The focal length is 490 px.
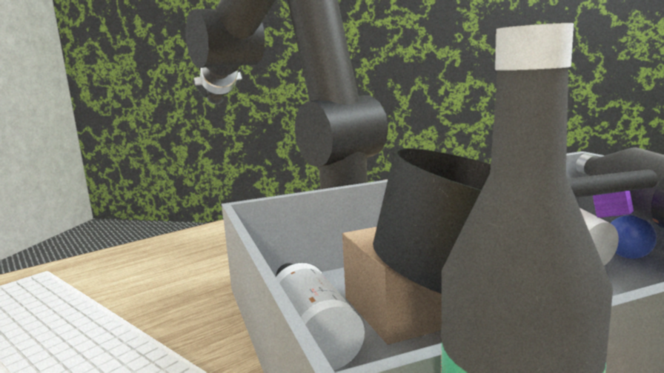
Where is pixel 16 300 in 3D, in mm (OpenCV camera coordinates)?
(-405, 147, 630)

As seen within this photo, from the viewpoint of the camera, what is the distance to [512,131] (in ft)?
0.681

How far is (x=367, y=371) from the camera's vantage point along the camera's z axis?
0.913 feet

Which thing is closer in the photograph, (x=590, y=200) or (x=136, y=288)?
(x=136, y=288)

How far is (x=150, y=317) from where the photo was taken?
1.965 ft

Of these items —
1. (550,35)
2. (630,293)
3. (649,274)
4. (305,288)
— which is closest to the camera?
(550,35)

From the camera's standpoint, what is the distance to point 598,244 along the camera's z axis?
0.616 m

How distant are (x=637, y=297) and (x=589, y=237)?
0.563ft

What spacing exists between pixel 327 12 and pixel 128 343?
0.509 metres

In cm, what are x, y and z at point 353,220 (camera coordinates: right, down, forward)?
(3.0, 4.9, 69.1)

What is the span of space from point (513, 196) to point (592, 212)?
2.281 feet

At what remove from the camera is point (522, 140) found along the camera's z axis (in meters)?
0.206

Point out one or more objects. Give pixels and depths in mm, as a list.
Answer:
- bottle [527,232]: 206 mm
- ball [634,237]: 650 mm
- box [387,293]: 493 mm

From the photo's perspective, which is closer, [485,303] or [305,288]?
[485,303]

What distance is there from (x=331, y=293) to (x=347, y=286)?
0.373 ft

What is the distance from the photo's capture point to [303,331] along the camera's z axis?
1.061ft

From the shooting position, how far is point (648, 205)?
0.614m

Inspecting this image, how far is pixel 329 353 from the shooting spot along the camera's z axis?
46.6 centimetres
